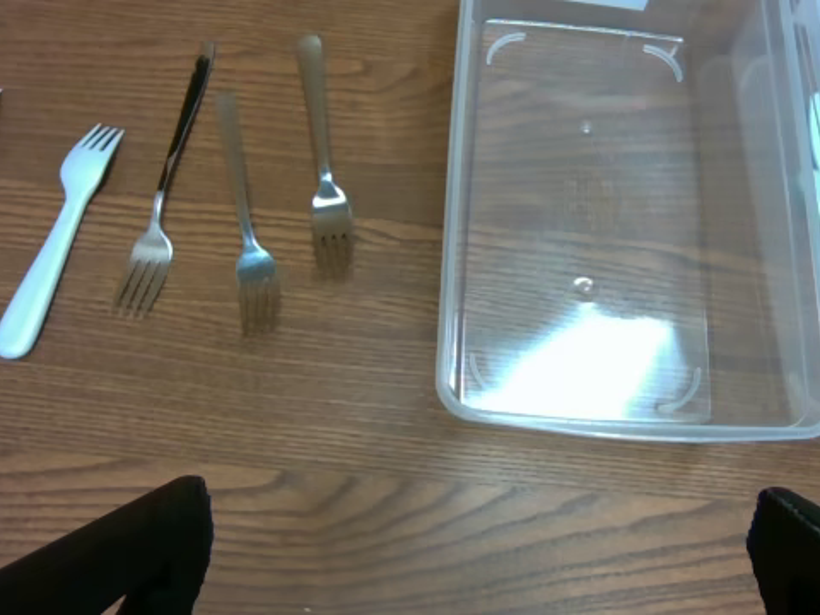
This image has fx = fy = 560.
In a horizontally flipped copy of this photo, is the metal fork at (152, 250) to the right or left of the pale fork at (332, 210)?
right
If a pointer moved straight across the picture from left to right, would it pass the metal fork at (152, 250) before the pale fork at (332, 210)?
yes
